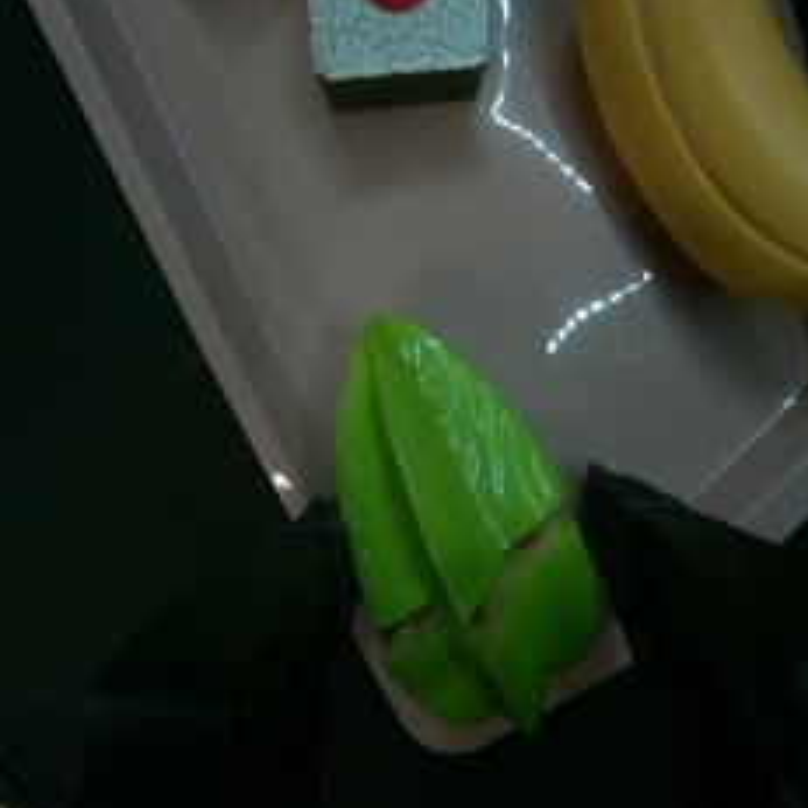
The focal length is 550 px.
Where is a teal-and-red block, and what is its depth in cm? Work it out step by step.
Position in the image: (386, 33)
Opposite edges: (313, 48), (487, 48)
Span in the image = 487 - 313 = 174 px
Actual span ≈ 3.9 cm
Depth = focal length × actual span / span in the image = 550 × 3.9 / 174 = 12.3 cm
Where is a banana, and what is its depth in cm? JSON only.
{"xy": [718, 148], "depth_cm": 11.8}
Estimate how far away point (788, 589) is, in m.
0.083
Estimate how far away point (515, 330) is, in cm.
14.9
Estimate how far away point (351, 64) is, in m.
0.123
